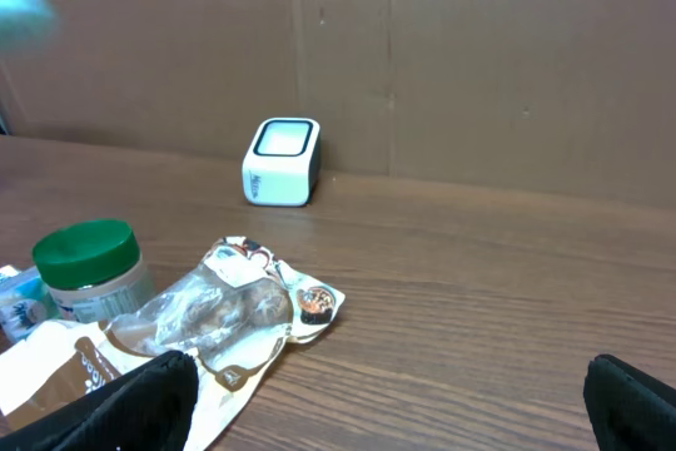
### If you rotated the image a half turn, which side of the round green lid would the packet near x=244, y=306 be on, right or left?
Left

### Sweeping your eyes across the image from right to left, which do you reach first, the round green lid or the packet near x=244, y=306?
The packet

